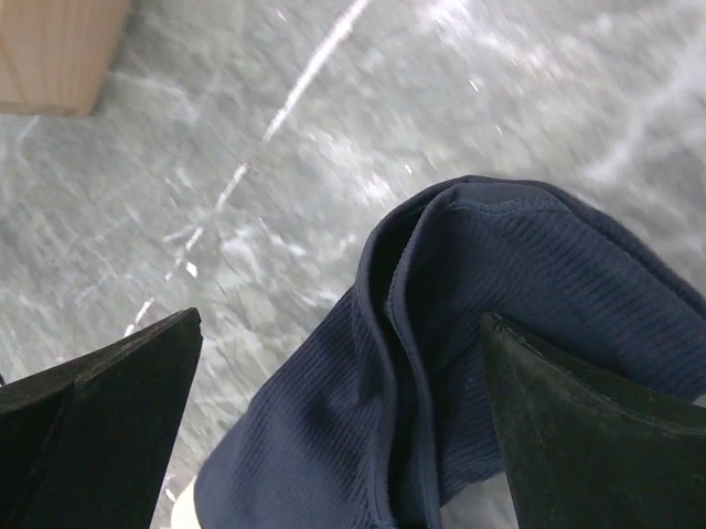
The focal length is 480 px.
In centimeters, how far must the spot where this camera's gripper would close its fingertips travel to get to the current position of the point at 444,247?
4.0

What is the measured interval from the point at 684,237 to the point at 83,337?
31.0 centimetres

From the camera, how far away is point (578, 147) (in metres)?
0.129

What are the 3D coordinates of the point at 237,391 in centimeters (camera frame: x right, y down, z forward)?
(-5.4, 6.0, 22.5)

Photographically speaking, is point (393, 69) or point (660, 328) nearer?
point (660, 328)

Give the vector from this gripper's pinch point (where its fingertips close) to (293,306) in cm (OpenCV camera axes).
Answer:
(-1.9, -0.1, 4.6)

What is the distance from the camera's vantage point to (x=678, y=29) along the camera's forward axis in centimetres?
11.3

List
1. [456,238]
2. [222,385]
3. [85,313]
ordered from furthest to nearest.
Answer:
[85,313], [222,385], [456,238]

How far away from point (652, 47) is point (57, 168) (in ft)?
0.950

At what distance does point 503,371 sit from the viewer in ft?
0.406

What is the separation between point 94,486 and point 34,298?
11.19 inches

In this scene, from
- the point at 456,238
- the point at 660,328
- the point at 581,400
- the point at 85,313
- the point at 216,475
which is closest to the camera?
the point at 581,400

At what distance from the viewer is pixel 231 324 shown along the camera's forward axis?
0.718 feet

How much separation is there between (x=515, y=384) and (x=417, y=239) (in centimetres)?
4.6

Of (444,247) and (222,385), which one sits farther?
(222,385)

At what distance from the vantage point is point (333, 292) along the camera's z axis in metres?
0.184

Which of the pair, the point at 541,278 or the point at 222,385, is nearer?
the point at 541,278

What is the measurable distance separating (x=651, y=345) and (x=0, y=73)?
25.7cm

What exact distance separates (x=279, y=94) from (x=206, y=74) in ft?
0.133

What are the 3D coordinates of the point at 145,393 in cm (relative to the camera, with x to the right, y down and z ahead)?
(-4.9, 3.0, 11.2)

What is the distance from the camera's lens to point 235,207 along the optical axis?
0.666ft

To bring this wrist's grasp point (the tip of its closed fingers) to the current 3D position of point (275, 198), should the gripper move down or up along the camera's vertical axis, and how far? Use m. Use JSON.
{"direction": "up", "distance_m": 0.044}

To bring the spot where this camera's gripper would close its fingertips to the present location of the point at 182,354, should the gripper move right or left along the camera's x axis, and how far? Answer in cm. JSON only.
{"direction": "left", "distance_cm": 4.3}

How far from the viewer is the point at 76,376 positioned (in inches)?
3.57

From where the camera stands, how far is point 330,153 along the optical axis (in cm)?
17.2

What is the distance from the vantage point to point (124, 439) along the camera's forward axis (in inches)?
4.00

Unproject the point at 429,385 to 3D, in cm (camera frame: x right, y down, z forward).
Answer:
(2.4, 3.8, 15.1)
